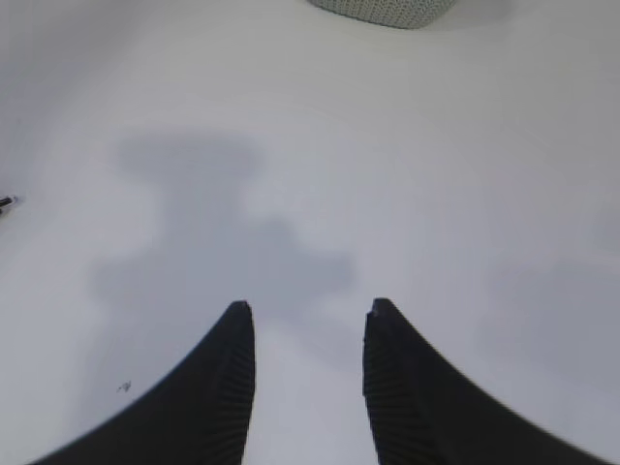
In the left-right direction, the sage-green woven basket at pixel (x=394, y=14) is displaced from the claw by 7.2 cm to the right.
Along the tool axis, the sage-green woven basket at pixel (x=394, y=14) sits beyond the tool tip by 29.2 cm.
In the wrist camera image, pointing straight at the sage-green woven basket at pixel (x=394, y=14) requires the gripper to move up.
